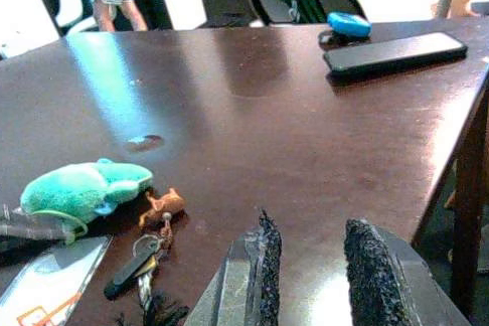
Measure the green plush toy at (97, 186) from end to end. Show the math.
Actual size ≈ 9.0 cm
Endpoints: (30, 214), (144, 168)
Size in pixels = sqrt((144 - 30)^2 + (214 - 168)^2) = 123 px
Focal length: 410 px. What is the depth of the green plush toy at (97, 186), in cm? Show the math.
Distance = focal length * actual size / size in pixels = 410 * 9.0 / 123 = 30.0 cm
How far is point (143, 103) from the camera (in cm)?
54.2
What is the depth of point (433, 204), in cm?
27.4
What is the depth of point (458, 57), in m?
0.460
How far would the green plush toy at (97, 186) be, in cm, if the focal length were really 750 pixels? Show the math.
Distance = focal length * actual size / size in pixels = 750 * 9.0 / 123 = 54.9 cm
